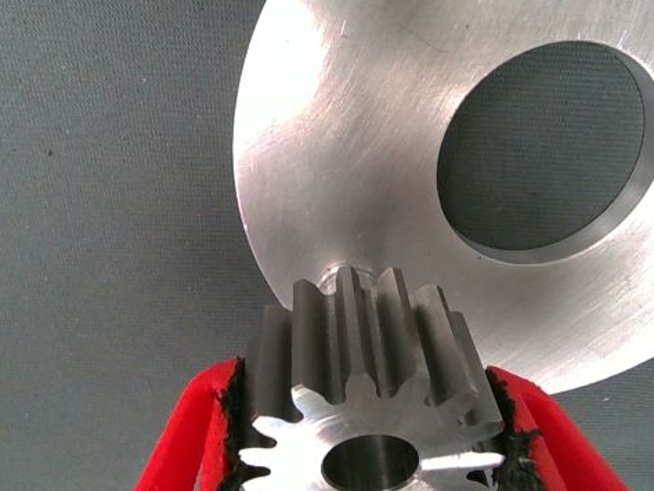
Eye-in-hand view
**Question:** What is the true 3D distance from the carrier pin at x=344, y=280 to the shiny disc at x=386, y=123?
**Answer:** 36 mm

**Question:** How far from the camera would you say the shiny disc at x=386, y=123 is?
**Answer:** 110 mm

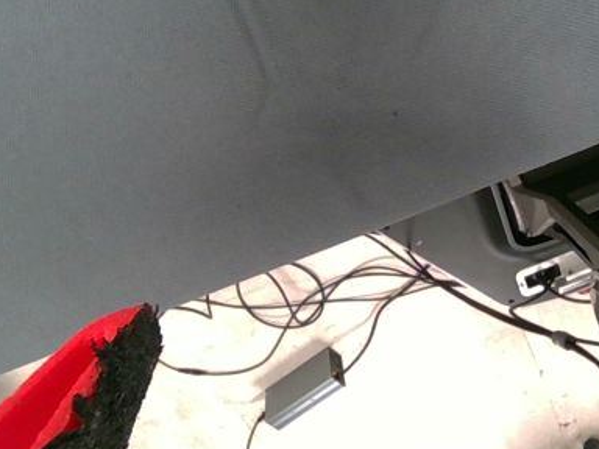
**Question:** What is the true 3D distance from the pale floor at x=395, y=437 to the small grey box at x=303, y=384?
**Answer:** 380 mm

**Question:** How far from the camera would you say the small grey box at x=303, y=384 is?
**Answer:** 1475 mm

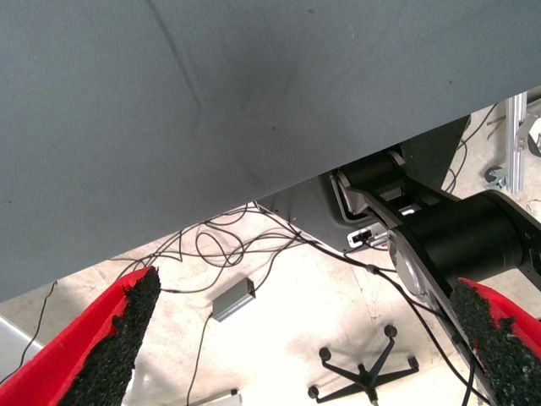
**Question:** What is the true 3D distance from the small grey box at x=232, y=299 to pixel x=149, y=215?
**Answer:** 1309 mm

**Question:** How far from the camera would you say the small grey box at x=232, y=299 is?
**Answer:** 1447 mm

